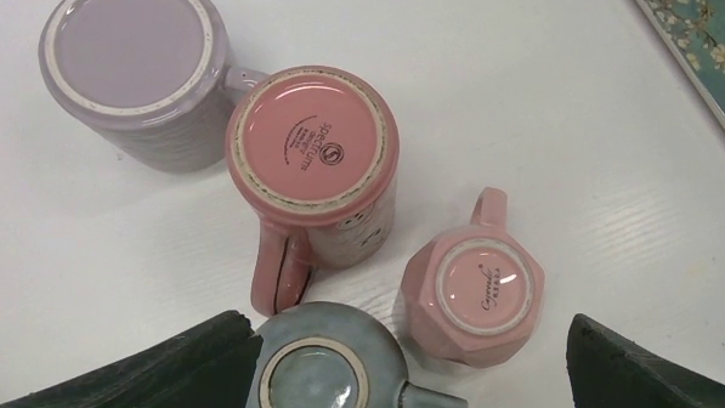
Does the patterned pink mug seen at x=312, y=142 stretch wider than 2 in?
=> yep
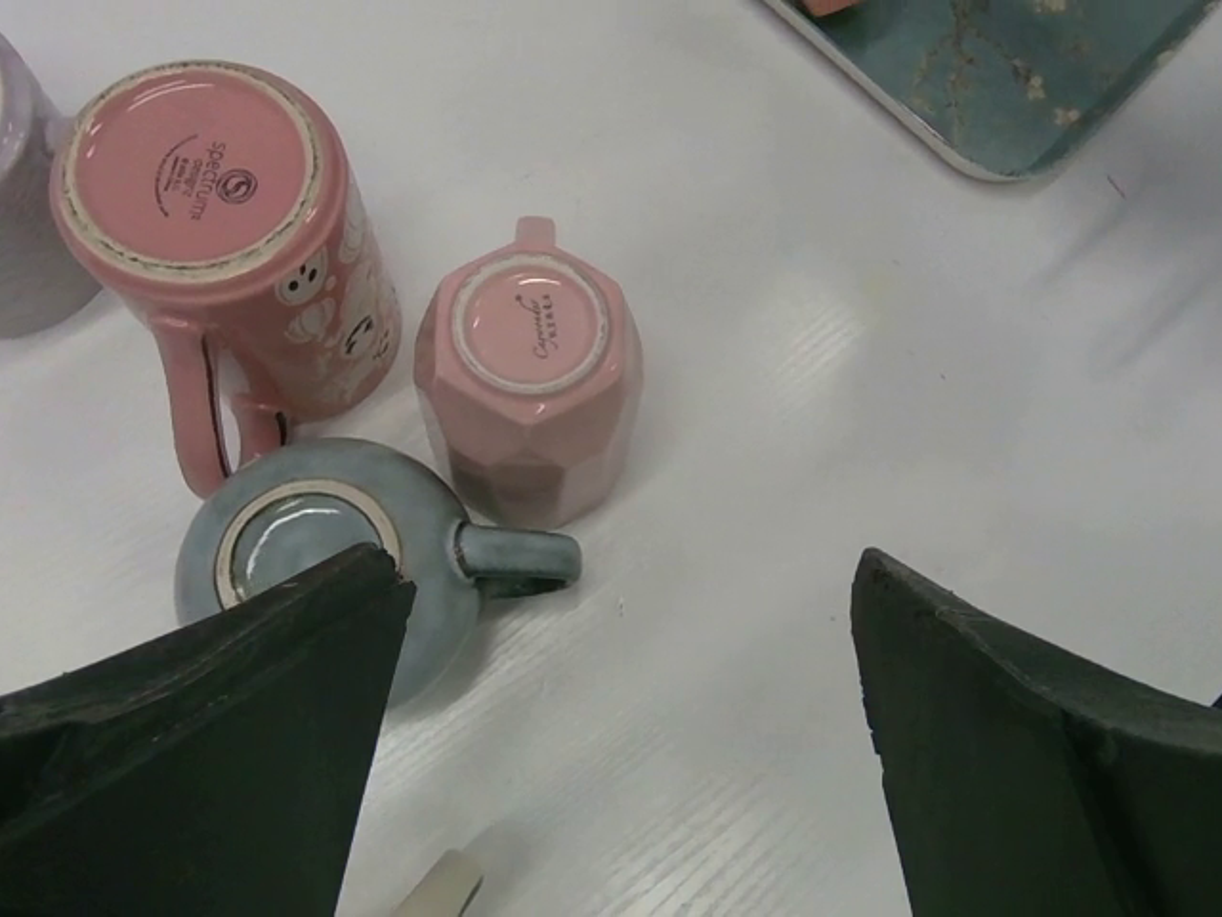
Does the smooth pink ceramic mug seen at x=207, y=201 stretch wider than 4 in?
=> nope
